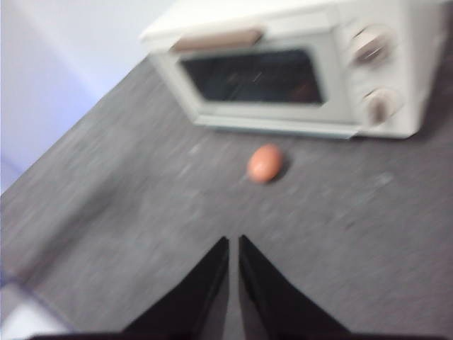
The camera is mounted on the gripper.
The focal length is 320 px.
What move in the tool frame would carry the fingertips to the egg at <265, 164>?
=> It's 45 mm to the right, 80 mm down and 304 mm forward.
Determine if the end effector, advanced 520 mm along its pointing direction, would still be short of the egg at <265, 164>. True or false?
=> false
